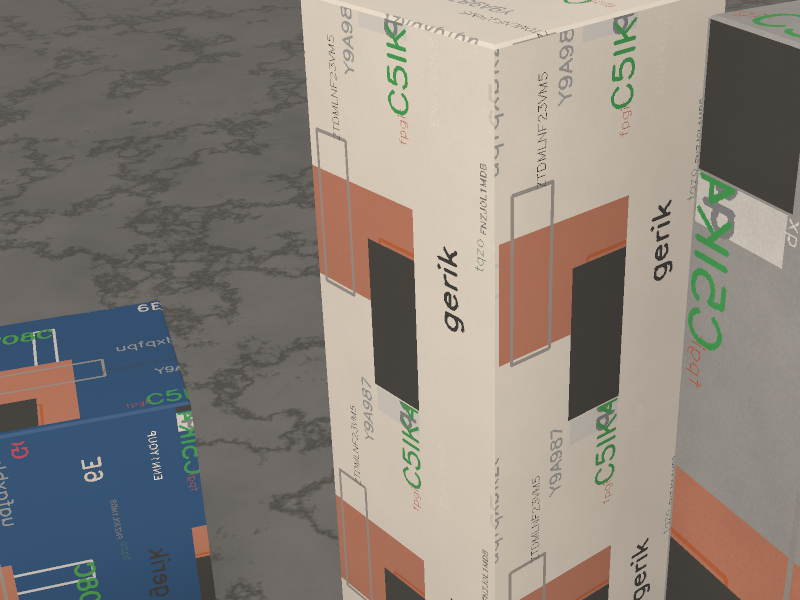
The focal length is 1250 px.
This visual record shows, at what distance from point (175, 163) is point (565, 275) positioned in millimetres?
532

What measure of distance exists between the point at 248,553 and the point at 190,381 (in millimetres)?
126

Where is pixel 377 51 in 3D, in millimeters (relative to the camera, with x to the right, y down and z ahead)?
(-5, -56, 285)

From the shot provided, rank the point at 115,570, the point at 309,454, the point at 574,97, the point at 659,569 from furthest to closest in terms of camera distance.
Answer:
1. the point at 309,454
2. the point at 115,570
3. the point at 659,569
4. the point at 574,97

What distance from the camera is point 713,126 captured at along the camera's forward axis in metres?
0.26

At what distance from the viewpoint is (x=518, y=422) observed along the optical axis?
29.9cm

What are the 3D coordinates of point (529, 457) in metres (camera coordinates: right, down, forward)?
(0.032, 0.038, 0.306)

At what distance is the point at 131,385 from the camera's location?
39.1 cm

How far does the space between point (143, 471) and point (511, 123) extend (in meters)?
0.18

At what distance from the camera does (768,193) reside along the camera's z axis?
0.816 feet

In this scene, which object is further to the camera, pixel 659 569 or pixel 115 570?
pixel 115 570

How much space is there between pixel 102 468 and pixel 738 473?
195mm

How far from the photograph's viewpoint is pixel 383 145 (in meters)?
0.29

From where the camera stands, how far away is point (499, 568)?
31.4 centimetres

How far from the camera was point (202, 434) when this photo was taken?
19.93 inches

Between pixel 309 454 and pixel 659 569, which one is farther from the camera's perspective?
pixel 309 454

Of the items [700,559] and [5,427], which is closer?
[700,559]

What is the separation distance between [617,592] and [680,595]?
42mm

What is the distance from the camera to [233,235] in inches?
26.90

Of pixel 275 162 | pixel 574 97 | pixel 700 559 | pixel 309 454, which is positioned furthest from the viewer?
pixel 275 162

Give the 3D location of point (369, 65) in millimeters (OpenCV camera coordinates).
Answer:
(-7, -54, 289)

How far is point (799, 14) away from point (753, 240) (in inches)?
1.80

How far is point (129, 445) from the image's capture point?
1.249ft
